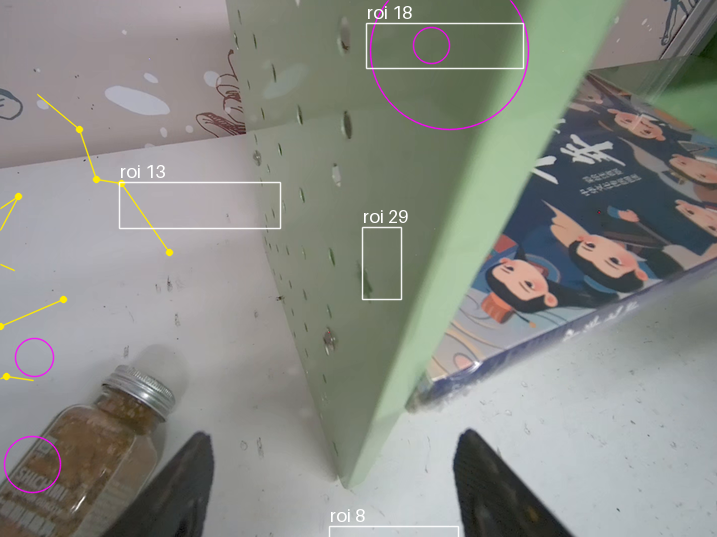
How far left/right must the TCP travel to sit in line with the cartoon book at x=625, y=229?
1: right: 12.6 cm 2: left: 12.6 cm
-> 1: right: 12.6 cm
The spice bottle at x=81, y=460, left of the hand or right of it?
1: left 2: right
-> 1: left
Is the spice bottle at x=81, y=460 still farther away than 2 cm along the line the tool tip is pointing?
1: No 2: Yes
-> 2: Yes
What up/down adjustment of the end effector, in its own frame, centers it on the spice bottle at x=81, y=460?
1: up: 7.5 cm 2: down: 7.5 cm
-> 2: down: 7.5 cm
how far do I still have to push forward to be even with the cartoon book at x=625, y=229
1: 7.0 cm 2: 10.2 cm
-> 1: 7.0 cm
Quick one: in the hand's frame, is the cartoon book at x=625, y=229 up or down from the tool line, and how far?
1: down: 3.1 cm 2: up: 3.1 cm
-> 2: up: 3.1 cm
